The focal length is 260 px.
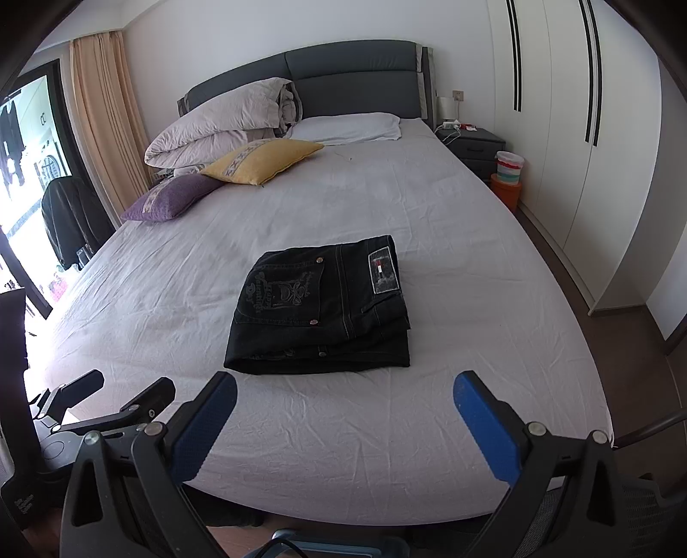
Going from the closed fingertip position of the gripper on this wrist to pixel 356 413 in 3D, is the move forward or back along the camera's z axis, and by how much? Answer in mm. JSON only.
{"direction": "forward", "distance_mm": 168}

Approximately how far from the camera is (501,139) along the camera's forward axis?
4.555ft

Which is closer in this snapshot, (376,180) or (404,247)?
(404,247)

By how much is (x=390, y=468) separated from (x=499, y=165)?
1.860m

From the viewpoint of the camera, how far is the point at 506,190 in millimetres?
1402

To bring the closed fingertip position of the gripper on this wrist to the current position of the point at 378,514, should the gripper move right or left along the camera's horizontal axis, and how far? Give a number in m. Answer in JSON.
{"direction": "right", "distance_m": 0.038}

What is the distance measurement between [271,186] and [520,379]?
943mm

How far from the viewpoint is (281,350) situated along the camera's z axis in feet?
1.084

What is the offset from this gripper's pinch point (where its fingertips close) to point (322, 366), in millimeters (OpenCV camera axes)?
(-27, 49, 212)

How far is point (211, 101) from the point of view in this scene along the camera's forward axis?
3.680 ft

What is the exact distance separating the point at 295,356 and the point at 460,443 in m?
0.230

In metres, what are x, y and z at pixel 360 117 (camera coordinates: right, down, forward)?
(0.120, -1.166, 1.384)

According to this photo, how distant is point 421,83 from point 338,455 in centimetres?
214.0

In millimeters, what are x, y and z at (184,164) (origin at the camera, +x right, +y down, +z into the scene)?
(-995, -868, 1291)

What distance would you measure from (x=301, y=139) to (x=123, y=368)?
4.745ft

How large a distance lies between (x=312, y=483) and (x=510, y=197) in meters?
1.889

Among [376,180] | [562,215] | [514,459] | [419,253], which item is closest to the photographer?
[514,459]

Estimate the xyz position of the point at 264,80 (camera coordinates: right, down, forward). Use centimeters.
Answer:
(-48.2, -137.6, 116.3)

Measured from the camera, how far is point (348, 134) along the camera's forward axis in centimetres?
128.3

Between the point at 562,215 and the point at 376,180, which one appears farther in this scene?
the point at 562,215

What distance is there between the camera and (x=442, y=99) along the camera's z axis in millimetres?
1450

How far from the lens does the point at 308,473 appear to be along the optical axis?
0.824ft

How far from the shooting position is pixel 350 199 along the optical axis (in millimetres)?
710

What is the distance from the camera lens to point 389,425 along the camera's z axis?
0.282m

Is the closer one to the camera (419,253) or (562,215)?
(419,253)

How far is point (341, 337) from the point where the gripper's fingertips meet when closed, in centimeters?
20.4

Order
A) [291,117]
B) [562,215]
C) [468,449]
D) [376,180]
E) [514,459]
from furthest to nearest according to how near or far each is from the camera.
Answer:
[291,117] > [562,215] > [376,180] > [468,449] > [514,459]
